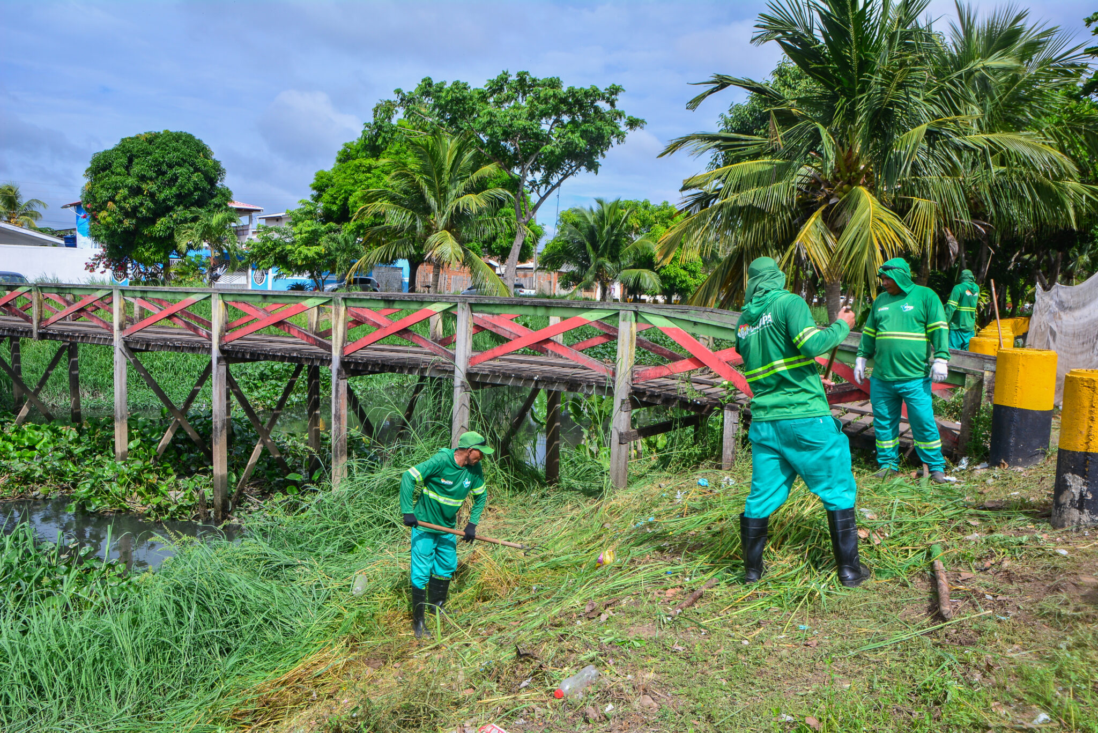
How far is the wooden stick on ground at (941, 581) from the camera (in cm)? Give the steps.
Opposite edges: (935, 544), (946, 619)
Real span ≈ 37.3 cm
Apparent span = √((946 − 935)² + (619 − 544)²) = 76 px
Focal length ≈ 750 px
Distance from the camera = focal length × real span / apparent span = 750 × 37.3 / 76 = 368.1 cm
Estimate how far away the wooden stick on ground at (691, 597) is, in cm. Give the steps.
Opposite edges: (671, 615), (716, 578)
Real span ≈ 31.7 cm
Apparent span = √((716 − 671)² + (615 − 578)²) = 58 px
Distance from the camera = focal length × real span / apparent span = 750 × 31.7 / 58 = 409.9 cm
